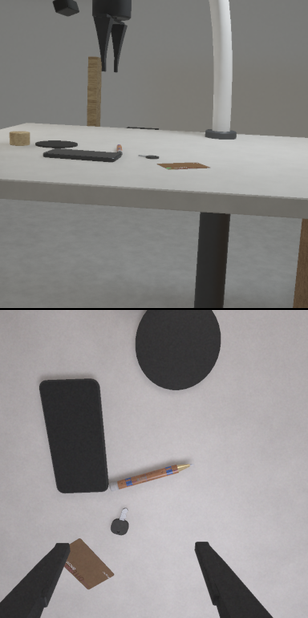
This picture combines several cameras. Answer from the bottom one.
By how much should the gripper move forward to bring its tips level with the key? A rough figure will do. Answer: The gripper's remaining advance to be level with the key is 16 cm.
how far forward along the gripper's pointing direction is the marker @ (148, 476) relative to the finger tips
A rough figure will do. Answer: The forward offset of the marker @ (148, 476) from the gripper's fingertips along the tool axis is 16 cm.
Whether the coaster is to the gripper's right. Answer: yep
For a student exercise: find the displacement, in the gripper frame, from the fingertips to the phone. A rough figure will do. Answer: For the tool tip to get to the phone, move it 7 cm to the left, 4 cm up and 16 cm forward.
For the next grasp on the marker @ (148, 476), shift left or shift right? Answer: From the hand's current position, the marker @ (148, 476) is to the right.
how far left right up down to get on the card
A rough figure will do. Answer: For a straight-on approach to the card, shift the end effector 8 cm to the left and 17 cm down.
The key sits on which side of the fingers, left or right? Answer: Compared with the jaws, the key is off to the left.
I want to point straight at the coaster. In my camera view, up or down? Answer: Judging by the wrist camera, the tool tip reaches alignment with the coaster by moving up.
